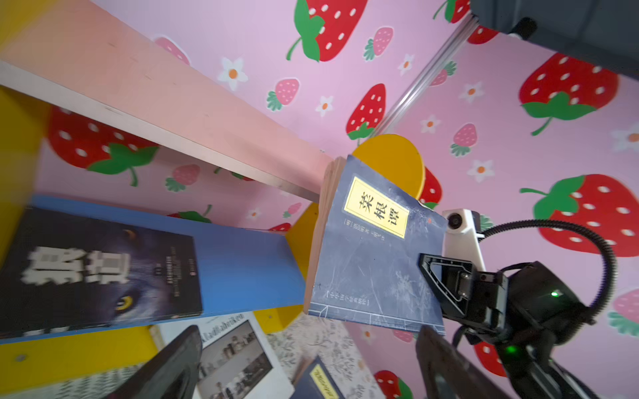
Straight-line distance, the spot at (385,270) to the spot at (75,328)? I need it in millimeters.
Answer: 347 millimetres
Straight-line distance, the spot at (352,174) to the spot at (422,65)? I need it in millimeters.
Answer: 760 millimetres
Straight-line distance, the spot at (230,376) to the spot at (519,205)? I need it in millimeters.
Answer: 780 millimetres
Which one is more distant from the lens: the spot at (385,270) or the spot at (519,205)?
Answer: the spot at (519,205)
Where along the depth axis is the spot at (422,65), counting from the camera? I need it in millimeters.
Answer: 740 millimetres
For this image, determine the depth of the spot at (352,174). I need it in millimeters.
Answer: 200 millimetres
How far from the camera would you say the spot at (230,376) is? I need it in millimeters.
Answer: 416 millimetres
